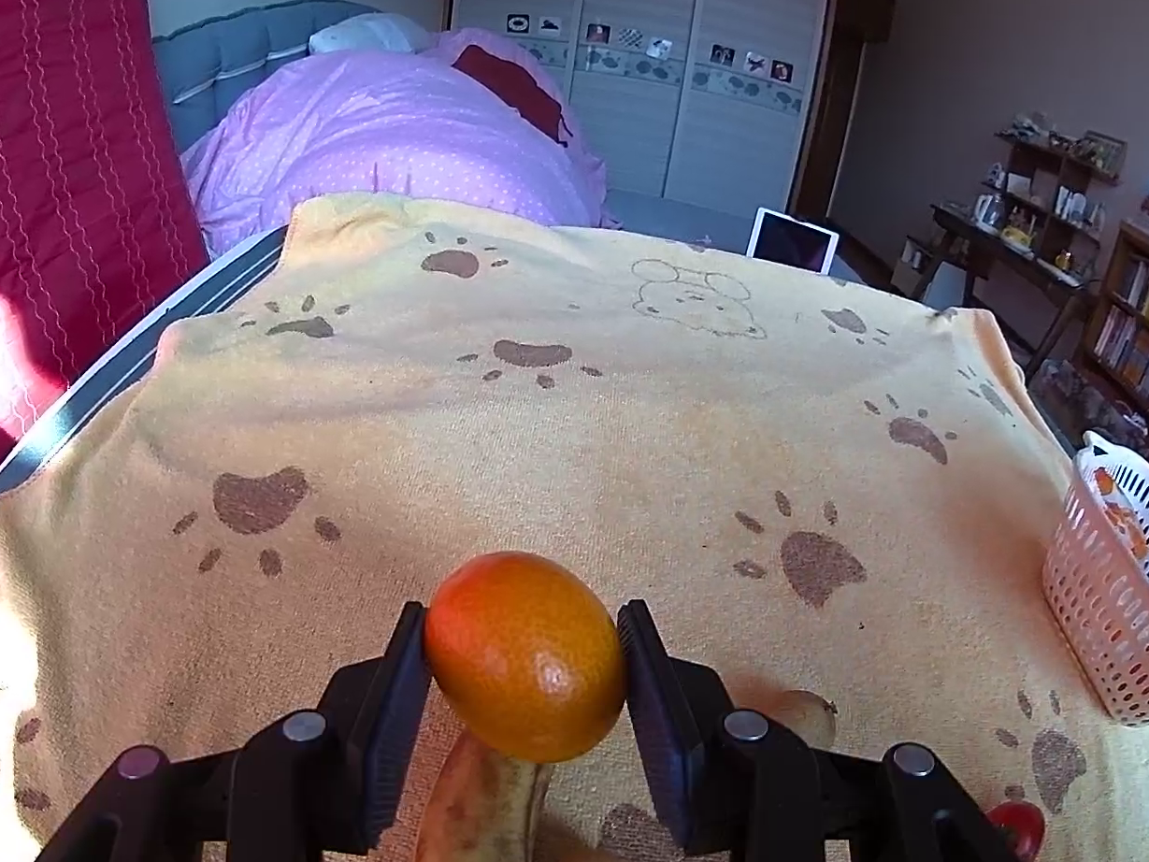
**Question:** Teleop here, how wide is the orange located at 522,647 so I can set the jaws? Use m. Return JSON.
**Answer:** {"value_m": 0.034}

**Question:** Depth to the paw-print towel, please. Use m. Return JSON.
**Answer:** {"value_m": 0.262}

